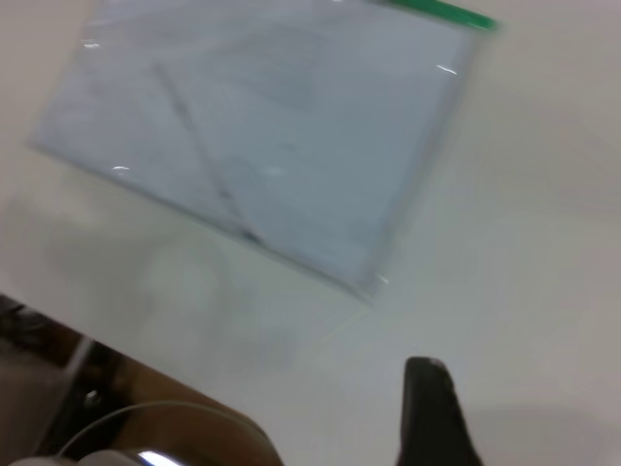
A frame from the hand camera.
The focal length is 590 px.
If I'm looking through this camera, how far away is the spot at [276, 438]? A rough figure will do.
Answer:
approximately 41 cm
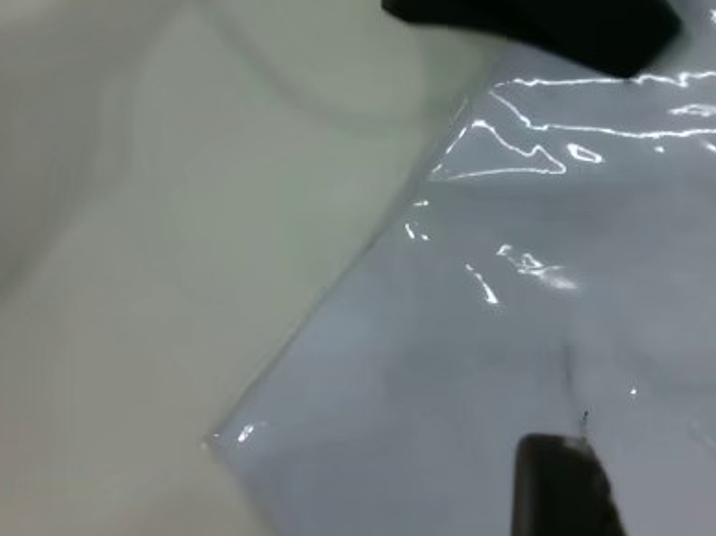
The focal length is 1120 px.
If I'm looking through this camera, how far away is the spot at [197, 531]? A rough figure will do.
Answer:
approximately 38 cm
